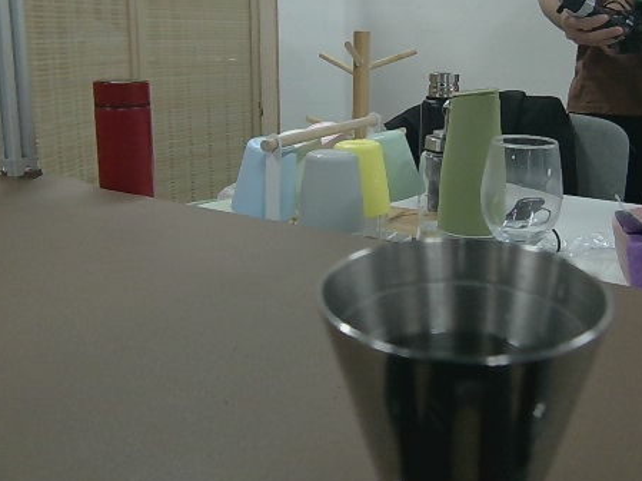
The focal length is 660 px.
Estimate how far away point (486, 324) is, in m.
0.231
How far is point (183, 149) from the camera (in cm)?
179.5
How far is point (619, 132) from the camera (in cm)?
130.6
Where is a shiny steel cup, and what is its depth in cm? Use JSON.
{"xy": [465, 337], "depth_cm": 23.2}
